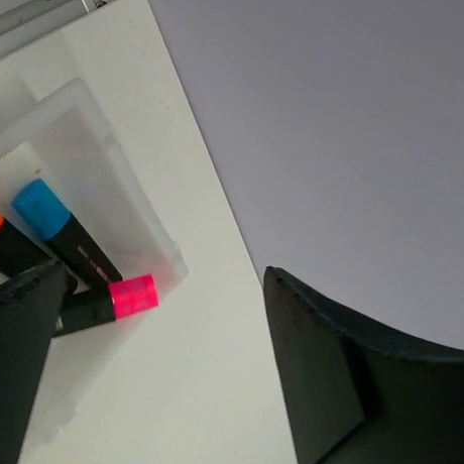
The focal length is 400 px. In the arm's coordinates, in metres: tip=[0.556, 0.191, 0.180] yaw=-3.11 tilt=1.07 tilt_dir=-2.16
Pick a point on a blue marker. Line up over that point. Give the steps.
Blue marker: pixel (58, 227)
Spot straight below the gripper: (10, 241)
Error right in the image: about 0.031 m
Error up in the image: about 0.007 m
Image right, in the arm's axes = (cos(yaw), sin(yaw)) = (cos(-3.11), sin(-3.11)) = (-1.000, -0.032)
Image up, in the arm's axes = (-sin(yaw), cos(yaw)) = (0.032, -1.000)
Move = error right * image right + error up * image up = 0.031 * (-1.000, -0.032) + 0.007 * (0.032, -1.000) = (-0.031, -0.008) m
Target = tip + move = (0.556, 0.191) + (-0.031, -0.008) = (0.525, 0.183) m
Length of the move = sqrt((-0.031)^2 + (-0.008)^2) = 0.032 m
Lined up before the move (within 0.02 m)? 0.032 >= 0.02, so no
